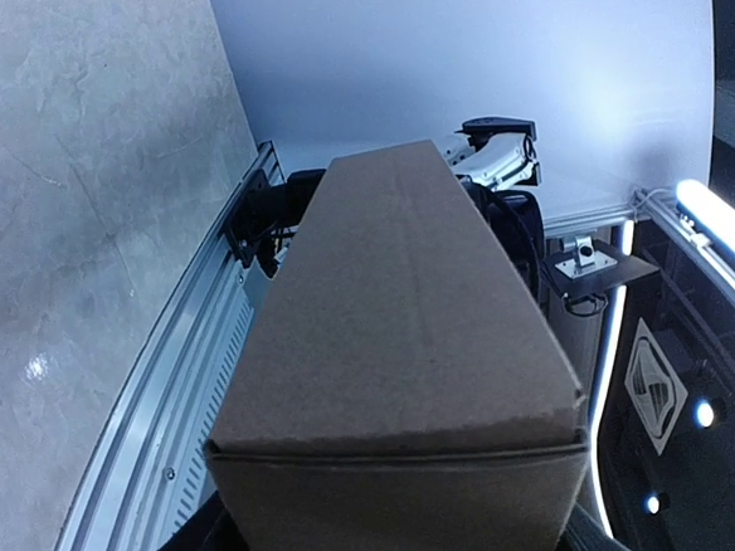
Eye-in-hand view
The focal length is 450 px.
Find the distance between point (677, 393) and the camera.
290.4 centimetres
Report the depth value at point (404, 318).
7.6 centimetres
How far does point (611, 84) lie from the point of view of this shot?
69.7 centimetres
